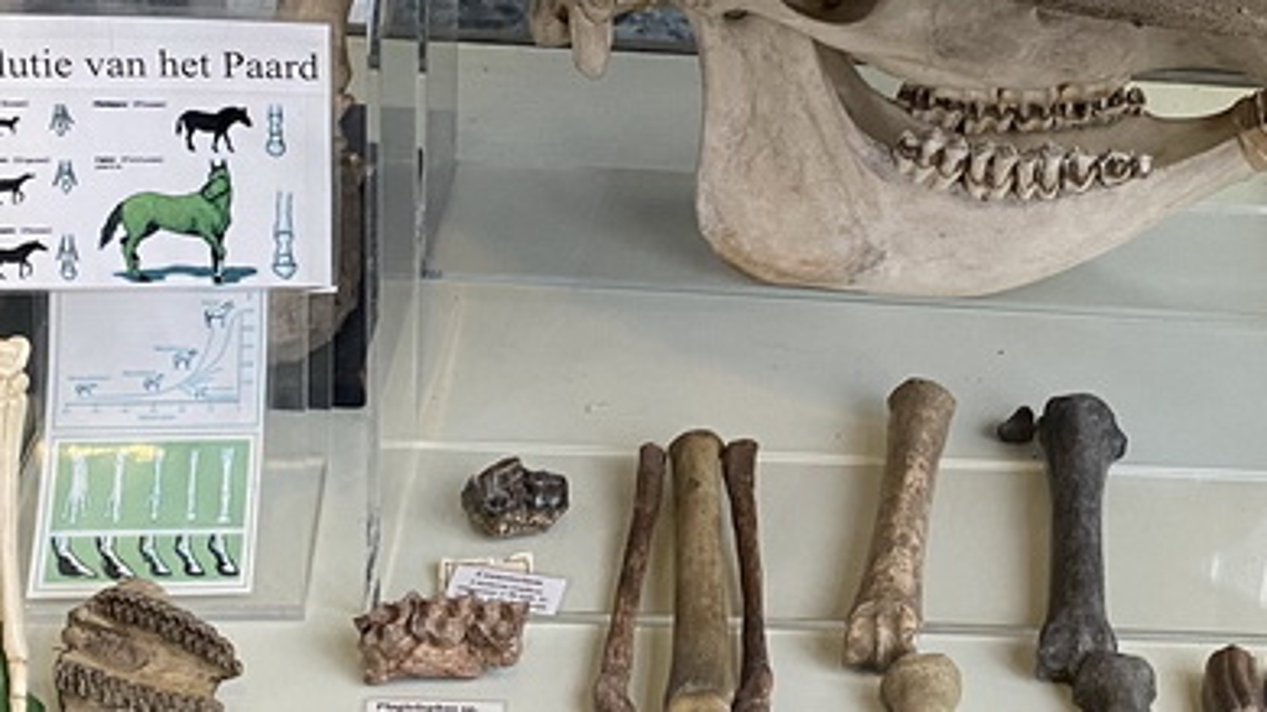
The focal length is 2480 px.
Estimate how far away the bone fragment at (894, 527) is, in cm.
166.7
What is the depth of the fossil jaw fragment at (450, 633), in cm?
154.4
